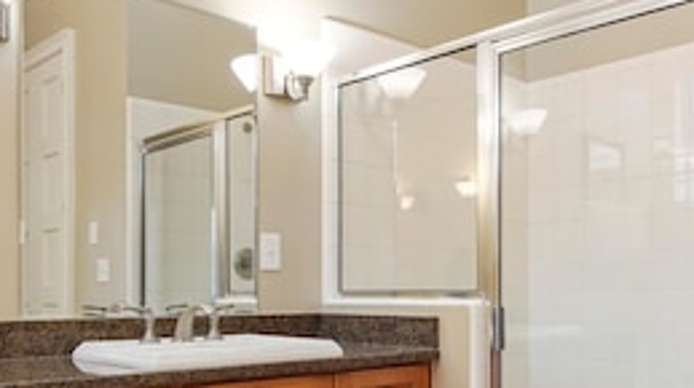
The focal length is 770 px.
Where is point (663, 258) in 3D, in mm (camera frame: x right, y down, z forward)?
(1089, 224, 2614)

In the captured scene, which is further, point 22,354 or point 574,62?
point 574,62

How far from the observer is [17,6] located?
205 centimetres

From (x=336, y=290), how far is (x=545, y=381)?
2.59 ft

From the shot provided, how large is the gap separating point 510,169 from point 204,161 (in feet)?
3.20

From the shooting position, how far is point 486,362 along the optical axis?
227 cm

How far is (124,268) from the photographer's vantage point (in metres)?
2.21

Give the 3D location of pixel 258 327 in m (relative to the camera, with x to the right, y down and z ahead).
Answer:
(-0.29, 0.44, 2.52)

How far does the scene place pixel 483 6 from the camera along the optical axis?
335cm

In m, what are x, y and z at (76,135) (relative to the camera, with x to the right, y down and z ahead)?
(-0.73, -0.15, 2.15)

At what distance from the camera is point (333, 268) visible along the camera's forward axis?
2731 millimetres

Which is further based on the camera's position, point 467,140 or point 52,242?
point 467,140

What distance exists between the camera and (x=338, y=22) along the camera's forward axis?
2824mm

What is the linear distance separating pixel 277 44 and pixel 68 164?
859 mm

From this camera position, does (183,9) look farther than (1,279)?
Yes

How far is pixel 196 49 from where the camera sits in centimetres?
245

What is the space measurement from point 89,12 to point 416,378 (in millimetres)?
1394

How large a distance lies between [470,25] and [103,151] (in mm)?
1719

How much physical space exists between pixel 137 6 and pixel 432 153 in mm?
1119

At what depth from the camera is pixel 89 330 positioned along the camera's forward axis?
2.13m

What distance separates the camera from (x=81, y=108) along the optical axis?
217cm
